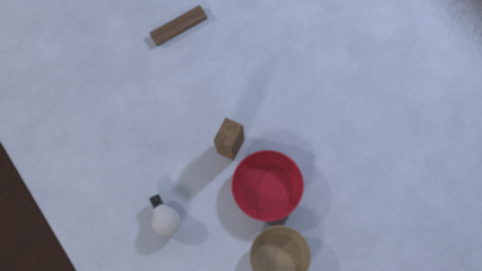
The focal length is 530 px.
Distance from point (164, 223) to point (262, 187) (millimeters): 147
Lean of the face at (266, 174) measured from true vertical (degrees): 90
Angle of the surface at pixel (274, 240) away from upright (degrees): 89
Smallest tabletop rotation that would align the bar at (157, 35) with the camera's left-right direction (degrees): 31
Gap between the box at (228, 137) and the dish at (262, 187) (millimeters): 13
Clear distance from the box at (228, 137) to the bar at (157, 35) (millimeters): 173
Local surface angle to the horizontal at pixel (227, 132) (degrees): 0
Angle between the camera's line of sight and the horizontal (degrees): 73
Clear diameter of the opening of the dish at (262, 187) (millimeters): 96
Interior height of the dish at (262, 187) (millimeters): 25
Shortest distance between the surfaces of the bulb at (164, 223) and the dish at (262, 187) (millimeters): 78
